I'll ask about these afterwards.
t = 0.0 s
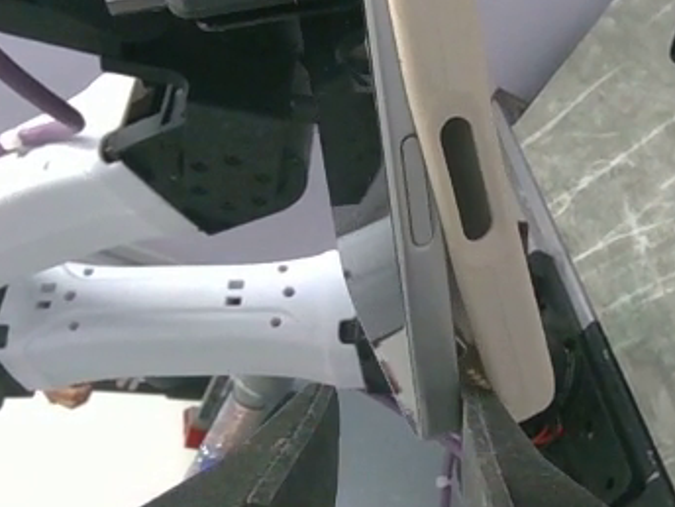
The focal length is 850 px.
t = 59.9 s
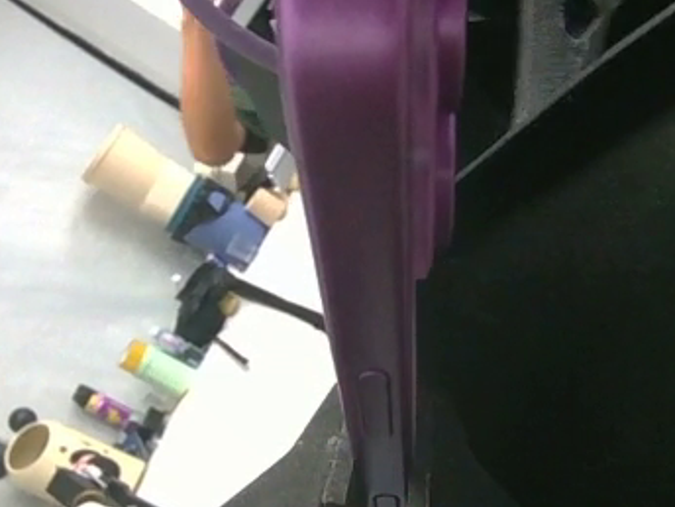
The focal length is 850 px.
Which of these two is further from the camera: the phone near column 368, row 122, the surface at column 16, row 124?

The surface at column 16, row 124

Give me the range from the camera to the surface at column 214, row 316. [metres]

2.797 m

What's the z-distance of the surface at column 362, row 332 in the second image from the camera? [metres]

0.085 m

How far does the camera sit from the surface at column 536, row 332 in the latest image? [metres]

0.135 m

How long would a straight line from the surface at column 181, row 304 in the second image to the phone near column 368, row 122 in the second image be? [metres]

2.919 m

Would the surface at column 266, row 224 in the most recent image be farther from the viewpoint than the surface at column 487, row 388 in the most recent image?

Yep

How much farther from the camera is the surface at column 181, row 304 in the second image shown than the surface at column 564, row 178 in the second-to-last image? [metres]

2.329 m

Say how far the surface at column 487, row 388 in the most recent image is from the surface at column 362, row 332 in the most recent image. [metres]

0.069 m

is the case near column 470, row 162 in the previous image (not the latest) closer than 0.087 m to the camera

Nope

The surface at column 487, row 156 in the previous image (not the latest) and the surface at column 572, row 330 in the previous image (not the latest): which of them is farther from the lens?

The surface at column 572, row 330 in the previous image (not the latest)

